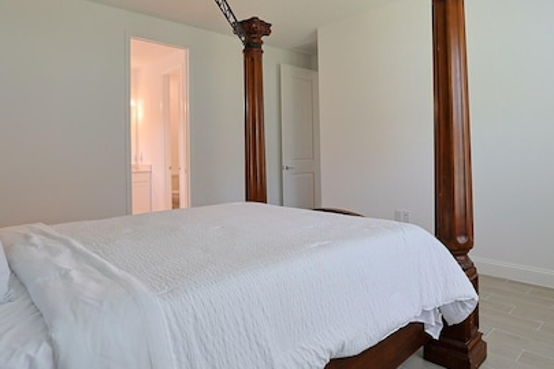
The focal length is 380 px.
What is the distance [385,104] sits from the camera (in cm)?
389

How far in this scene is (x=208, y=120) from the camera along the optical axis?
178 inches

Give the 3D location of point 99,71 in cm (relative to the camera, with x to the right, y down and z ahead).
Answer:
(-176, -113, 368)

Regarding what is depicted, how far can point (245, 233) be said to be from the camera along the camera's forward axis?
1.84 meters

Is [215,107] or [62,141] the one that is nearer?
[62,141]

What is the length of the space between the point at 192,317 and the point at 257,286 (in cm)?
24

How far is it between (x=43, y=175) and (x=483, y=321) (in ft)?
12.1

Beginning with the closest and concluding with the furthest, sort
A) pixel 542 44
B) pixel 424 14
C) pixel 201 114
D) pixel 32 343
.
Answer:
pixel 32 343 < pixel 542 44 < pixel 424 14 < pixel 201 114

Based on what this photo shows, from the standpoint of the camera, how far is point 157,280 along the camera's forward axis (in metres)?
1.16

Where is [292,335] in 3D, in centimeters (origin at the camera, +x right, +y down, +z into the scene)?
(5, 47, 124)

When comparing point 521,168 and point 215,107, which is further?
point 215,107

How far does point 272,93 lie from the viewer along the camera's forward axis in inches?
202

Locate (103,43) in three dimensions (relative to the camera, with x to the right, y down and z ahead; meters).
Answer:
(-1.74, -1.43, 3.70)

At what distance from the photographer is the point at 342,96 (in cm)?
432

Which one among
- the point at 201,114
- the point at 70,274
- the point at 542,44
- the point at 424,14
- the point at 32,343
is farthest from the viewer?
the point at 201,114

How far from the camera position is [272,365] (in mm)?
1158

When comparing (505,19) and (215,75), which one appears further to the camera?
(215,75)

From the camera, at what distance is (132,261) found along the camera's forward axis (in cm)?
138

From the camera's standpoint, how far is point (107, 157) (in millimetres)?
3809

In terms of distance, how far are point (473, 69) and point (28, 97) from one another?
13.1ft

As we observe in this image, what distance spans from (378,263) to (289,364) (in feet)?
1.89

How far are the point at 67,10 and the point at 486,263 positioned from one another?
450 cm

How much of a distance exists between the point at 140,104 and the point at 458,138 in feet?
17.3
